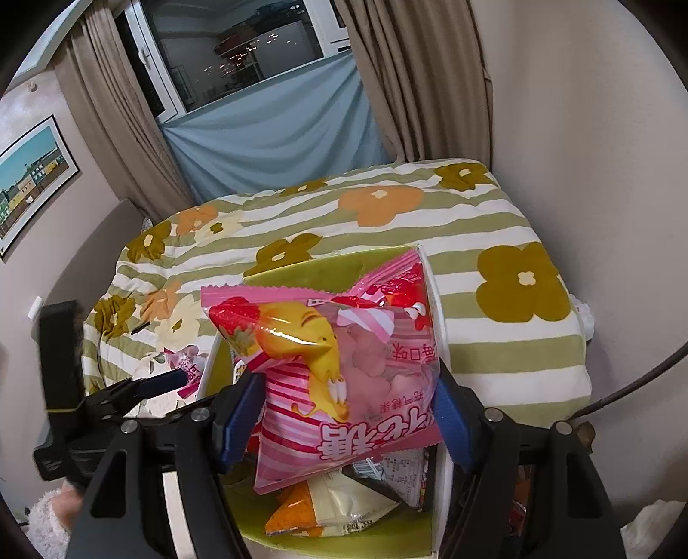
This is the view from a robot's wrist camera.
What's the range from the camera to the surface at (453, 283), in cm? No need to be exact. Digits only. 62
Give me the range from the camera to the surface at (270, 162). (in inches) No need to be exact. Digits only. 53
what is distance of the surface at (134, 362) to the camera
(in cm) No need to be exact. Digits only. 75
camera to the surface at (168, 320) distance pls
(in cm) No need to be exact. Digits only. 86
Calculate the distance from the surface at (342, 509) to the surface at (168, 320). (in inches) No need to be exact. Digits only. 39
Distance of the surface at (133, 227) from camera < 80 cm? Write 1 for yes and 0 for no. 0
